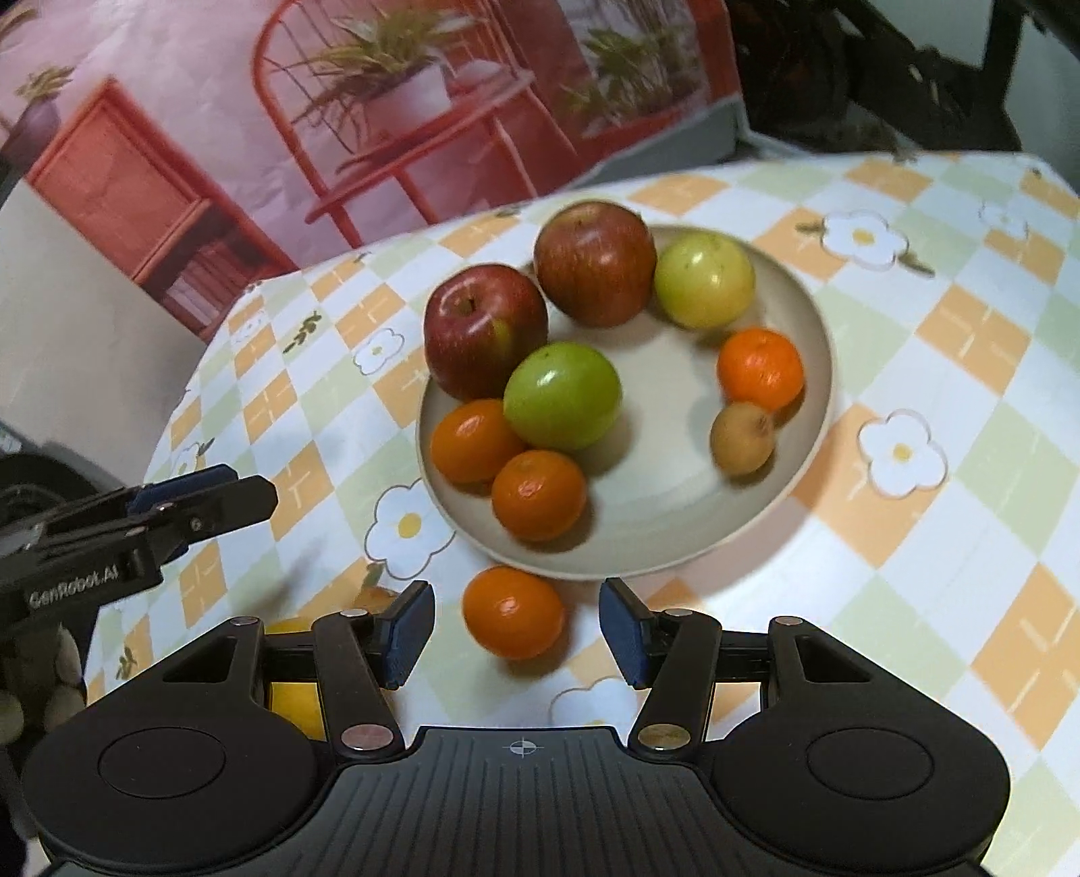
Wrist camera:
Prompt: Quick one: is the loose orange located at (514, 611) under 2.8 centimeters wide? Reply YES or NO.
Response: NO

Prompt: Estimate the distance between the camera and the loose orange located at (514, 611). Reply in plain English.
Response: I'd say 17.5 centimeters.

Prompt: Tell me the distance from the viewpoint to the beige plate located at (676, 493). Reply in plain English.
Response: It's roughly 19.8 centimeters from the lens.

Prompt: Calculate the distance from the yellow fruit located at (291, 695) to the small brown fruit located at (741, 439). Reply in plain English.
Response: About 19.2 centimeters.

